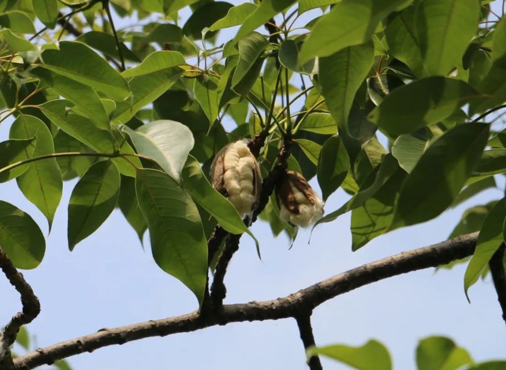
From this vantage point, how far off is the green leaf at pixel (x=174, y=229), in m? Approx. 0.910 metres
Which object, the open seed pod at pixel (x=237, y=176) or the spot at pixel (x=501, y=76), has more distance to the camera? The open seed pod at pixel (x=237, y=176)
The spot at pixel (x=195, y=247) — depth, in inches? Approx. 35.6 inches
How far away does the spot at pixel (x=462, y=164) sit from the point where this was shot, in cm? Approx. 74.1 centimetres
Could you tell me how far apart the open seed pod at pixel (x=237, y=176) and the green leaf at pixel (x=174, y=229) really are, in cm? Approx. 11.8 centimetres
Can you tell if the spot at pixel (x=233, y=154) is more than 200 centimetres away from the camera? No
